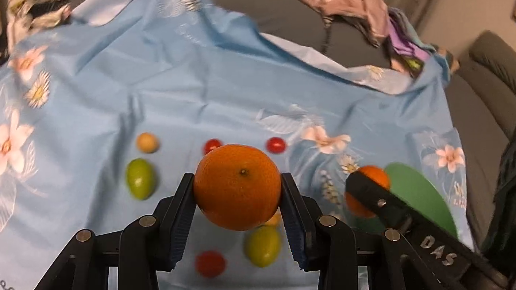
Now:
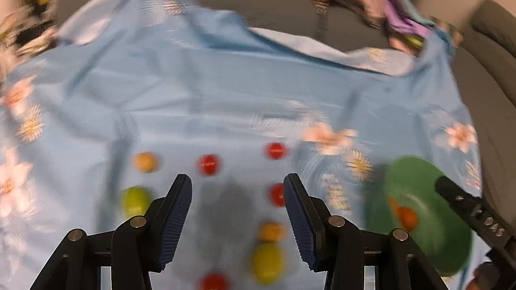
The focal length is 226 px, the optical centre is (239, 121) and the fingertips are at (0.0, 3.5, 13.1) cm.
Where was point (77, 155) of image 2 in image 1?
[84, 124]
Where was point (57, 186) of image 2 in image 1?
[59, 151]
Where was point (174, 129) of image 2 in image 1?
[183, 113]
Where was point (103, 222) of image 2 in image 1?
[106, 190]
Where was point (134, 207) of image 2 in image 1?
[140, 178]
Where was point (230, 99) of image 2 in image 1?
[236, 94]
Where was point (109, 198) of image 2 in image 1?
[113, 167]
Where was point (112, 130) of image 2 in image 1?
[125, 103]
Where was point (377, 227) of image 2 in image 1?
[368, 228]
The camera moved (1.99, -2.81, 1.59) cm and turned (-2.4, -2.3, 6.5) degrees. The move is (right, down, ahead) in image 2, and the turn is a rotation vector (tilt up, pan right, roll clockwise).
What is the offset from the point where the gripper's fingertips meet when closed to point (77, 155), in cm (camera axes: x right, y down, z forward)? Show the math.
In image 1: (84, 124)
Lens distortion: too large to triangulate
Depth by eye ≈ 22.8 cm
Right of the camera ≈ -20.4 cm
Down from the camera ≈ 4.3 cm
Offset = (right, down, depth) − fingertips = (-20.4, 4.3, 22.8) − (0.0, 3.5, 13.1) = (-20.4, 0.8, 9.7) cm
Would closing now pinch that exact spot? no
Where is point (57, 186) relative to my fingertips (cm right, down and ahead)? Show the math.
In image 1: (59, 151)
Lens distortion: too large to triangulate
Depth by eye ≈ 20.3 cm
Right of the camera ≈ -22.5 cm
Down from the camera ≈ 8.1 cm
Offset = (right, down, depth) − fingertips = (-22.5, 8.1, 20.3) − (0.0, 3.5, 13.1) = (-22.5, 4.6, 7.2) cm
Would closing now pinch that exact spot? no
